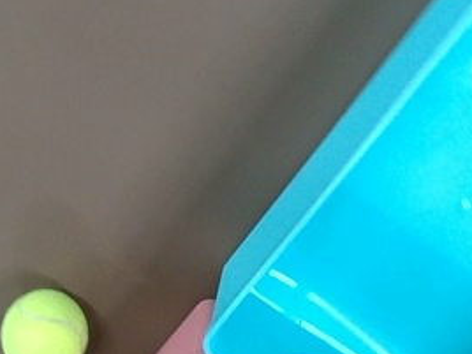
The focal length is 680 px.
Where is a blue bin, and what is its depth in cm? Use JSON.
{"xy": [404, 228], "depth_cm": 49.6}
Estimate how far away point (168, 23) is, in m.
0.472
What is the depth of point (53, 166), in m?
0.513
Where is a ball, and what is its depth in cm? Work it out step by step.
Location: (44, 331)
Edge pixels: (0, 335), (90, 335)
Span in pixels = 90 - 0 = 90 px
Actual span ≈ 6.8 cm
Depth = focal length × actual span / span in pixels = 680 × 6.8 / 90 = 51.4 cm
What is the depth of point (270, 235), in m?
0.445
